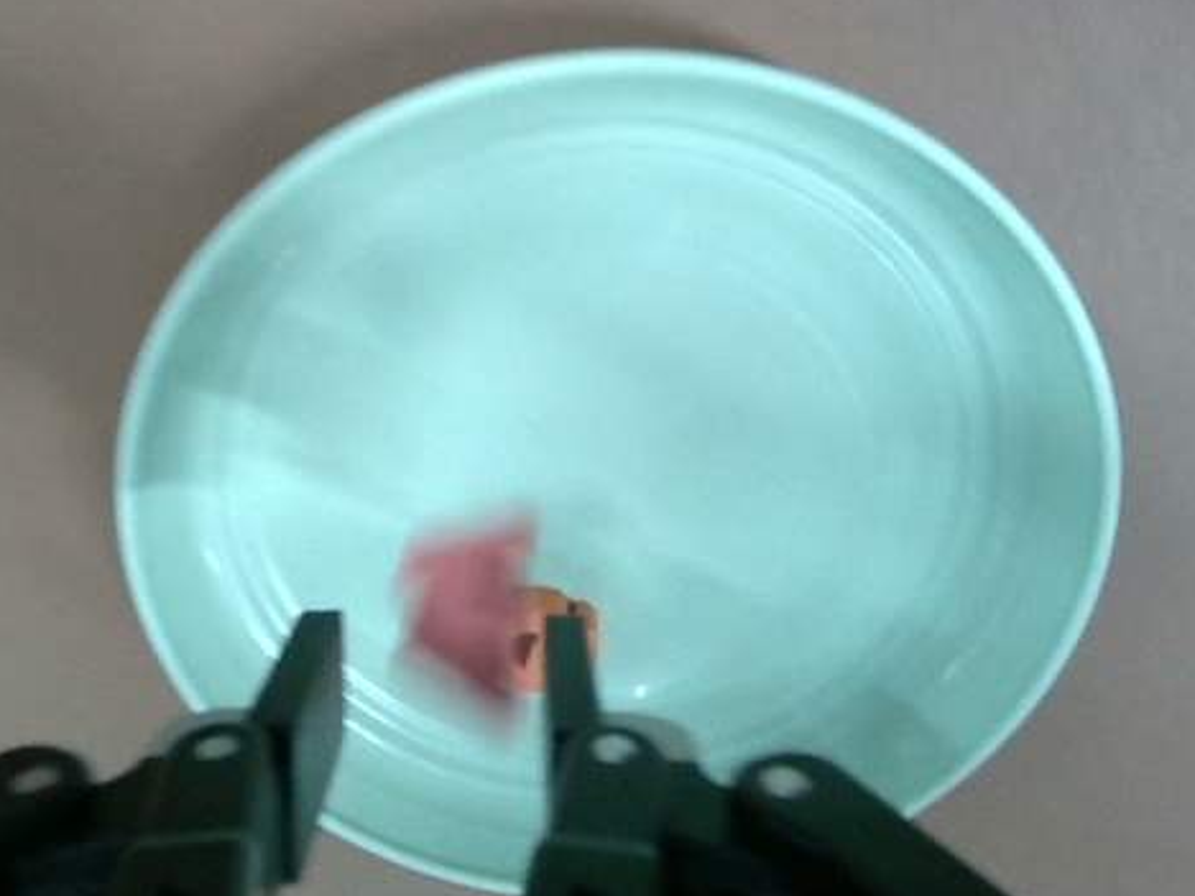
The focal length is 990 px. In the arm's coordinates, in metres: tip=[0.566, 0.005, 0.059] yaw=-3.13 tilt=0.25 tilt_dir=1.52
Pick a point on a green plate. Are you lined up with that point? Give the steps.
Green plate: at (685, 305)
Where the gripper would land: (463, 492)
Gap right in the image ≈ 0.047 m
Gap up in the image ≈ 0.044 m
Image right, in the arm's axes = (cos(yaw), sin(yaw)) = (cos(-3.13), sin(-3.13)) = (-1.000, -0.012)
Image up, in the arm's axes = (-sin(yaw), cos(yaw)) = (0.012, -1.000)
Move = gap right · image right + gap up · image up = 0.047 · (-1.000, -0.012) + 0.044 · (0.012, -1.000) = (-0.046, -0.045) m
New position = tip + move = (0.566, 0.005) + (-0.046, -0.045) = (0.520, -0.040) m
Length of the move = √((-0.046)² + (-0.045)²) = 0.064 m
Lined up (within 0.02 m)? 0.064 ≥ 0.02, so no
